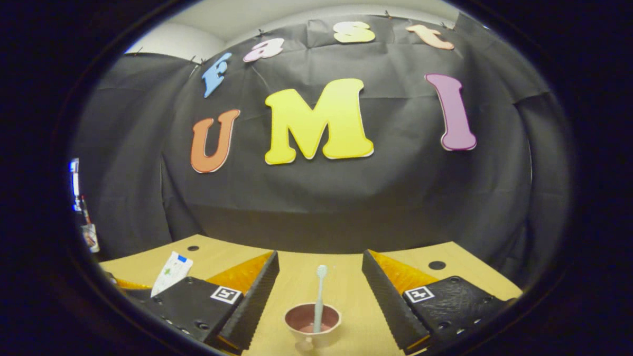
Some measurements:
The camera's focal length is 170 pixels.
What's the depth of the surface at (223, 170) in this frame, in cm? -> 58.6 centimeters, roughly.
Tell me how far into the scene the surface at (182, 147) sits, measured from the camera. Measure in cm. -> Around 63.3 centimeters.
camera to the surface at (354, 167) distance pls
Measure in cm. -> It's roughly 48.4 centimeters from the lens.
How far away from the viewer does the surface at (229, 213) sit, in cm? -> The surface at (229, 213) sits about 57.8 centimeters away.
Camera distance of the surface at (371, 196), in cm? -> That's 46.9 centimeters.
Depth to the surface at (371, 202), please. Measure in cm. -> 47.1 centimeters.
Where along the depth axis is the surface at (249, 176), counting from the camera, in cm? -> The camera is 57.1 centimeters from the surface at (249, 176).
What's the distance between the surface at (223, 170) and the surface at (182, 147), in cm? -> That's roughly 34.3 centimeters.
